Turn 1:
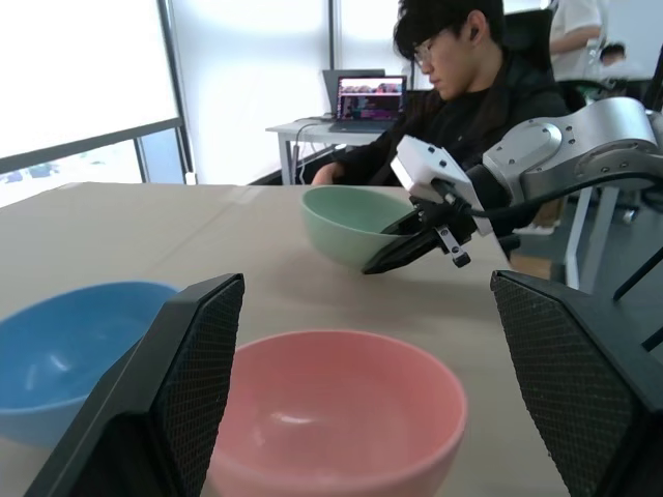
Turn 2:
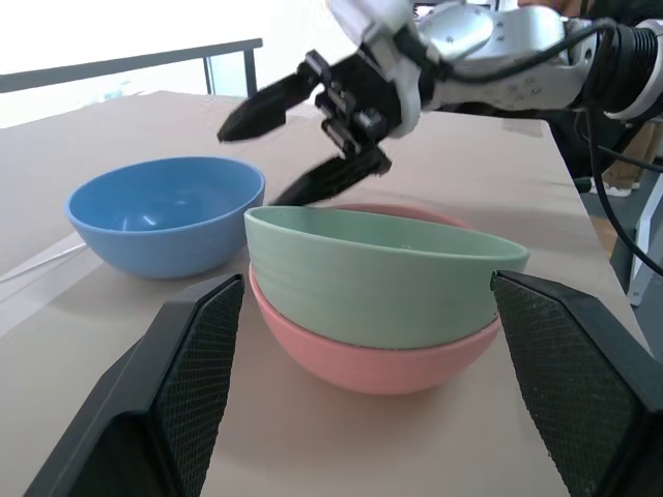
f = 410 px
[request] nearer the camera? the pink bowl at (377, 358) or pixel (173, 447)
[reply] Pixel (173, 447) is the nearer one.
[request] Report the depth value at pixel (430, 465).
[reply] About 17.7 centimetres.
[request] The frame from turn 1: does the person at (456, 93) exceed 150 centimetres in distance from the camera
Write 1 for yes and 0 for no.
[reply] 0
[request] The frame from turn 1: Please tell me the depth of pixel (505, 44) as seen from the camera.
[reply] The depth is 90.5 centimetres.
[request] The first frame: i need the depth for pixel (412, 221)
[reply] Close to 39.8 centimetres.
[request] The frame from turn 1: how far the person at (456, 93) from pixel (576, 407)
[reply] Roughly 97.3 centimetres.
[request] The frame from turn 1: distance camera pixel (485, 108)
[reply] Estimated at 89.6 centimetres.
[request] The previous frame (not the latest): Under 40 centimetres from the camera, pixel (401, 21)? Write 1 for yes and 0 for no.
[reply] 0
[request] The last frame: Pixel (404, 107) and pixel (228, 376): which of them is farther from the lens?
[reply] I think pixel (404, 107).
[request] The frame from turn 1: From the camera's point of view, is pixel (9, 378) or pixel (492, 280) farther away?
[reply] Farther: pixel (9, 378)
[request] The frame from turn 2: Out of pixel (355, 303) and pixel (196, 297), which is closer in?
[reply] Pixel (196, 297) is the nearer one.
